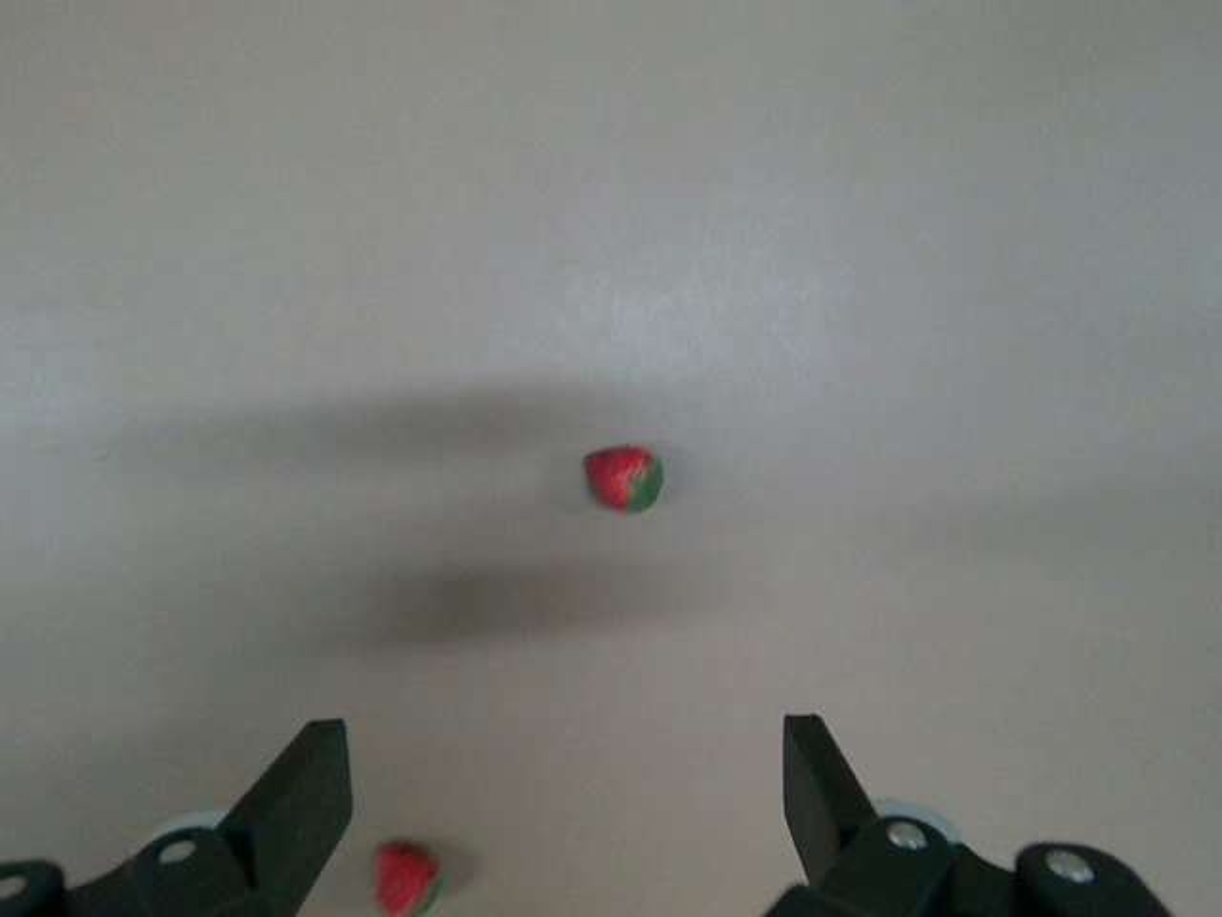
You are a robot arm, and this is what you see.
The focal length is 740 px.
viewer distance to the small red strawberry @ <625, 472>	34.4 cm
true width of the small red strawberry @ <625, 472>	3.5 cm
